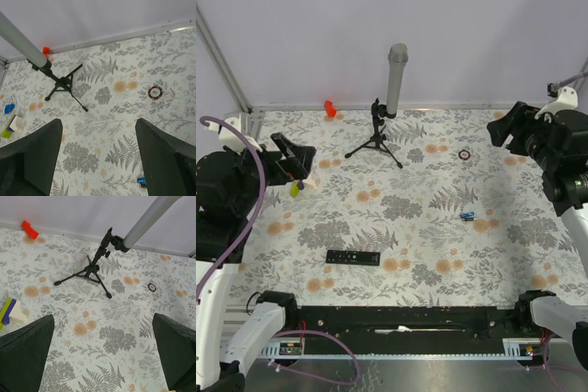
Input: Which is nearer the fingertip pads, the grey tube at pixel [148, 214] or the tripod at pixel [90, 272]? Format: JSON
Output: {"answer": "grey tube"}
